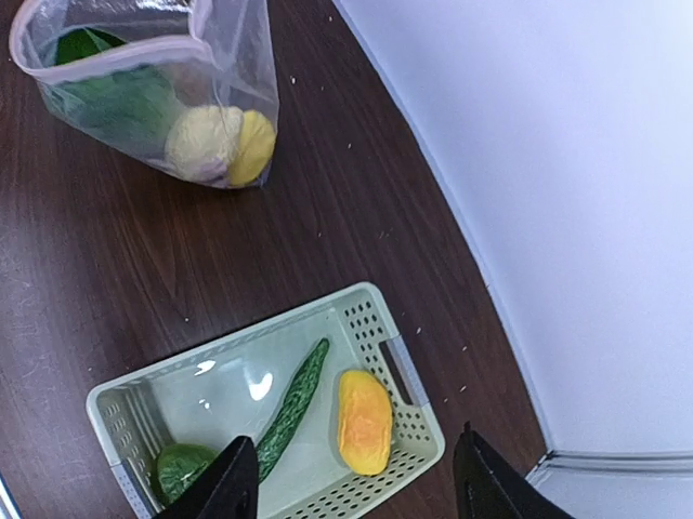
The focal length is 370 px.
1. If the grey handle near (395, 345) and the green cucumber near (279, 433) got mixed up and traded places, where would the grey handle sit relative to the green cucumber afterward, right or left?
a: right b: left
b
2. When shrinking the frame from the right edge only, which survives the crop longest, the green cucumber or the grey handle?
a: the green cucumber b: the grey handle
a
3. Reading the photo row by row from the bottom, which of the grey handle or the green cucumber would you reach first?
a: the green cucumber b: the grey handle
a
